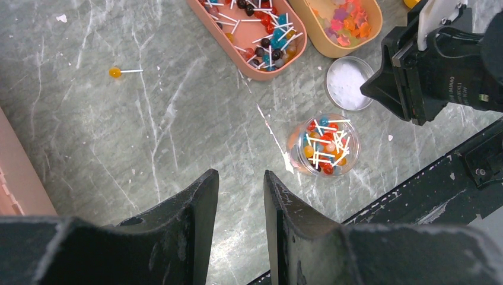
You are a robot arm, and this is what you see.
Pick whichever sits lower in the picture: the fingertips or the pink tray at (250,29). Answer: The fingertips.
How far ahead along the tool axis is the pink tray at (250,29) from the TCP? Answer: Roughly 283 millimetres.
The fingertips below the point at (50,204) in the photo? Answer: No.
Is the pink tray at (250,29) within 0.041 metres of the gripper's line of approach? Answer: no
